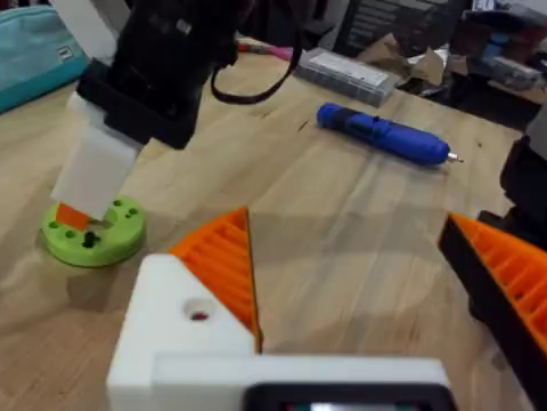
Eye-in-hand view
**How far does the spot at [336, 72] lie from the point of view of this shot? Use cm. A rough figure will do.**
81

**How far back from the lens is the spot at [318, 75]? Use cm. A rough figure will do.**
82

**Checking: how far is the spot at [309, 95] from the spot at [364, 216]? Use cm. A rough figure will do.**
35

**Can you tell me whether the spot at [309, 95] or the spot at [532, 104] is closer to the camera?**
spot at [309, 95]

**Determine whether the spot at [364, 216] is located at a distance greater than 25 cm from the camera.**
yep

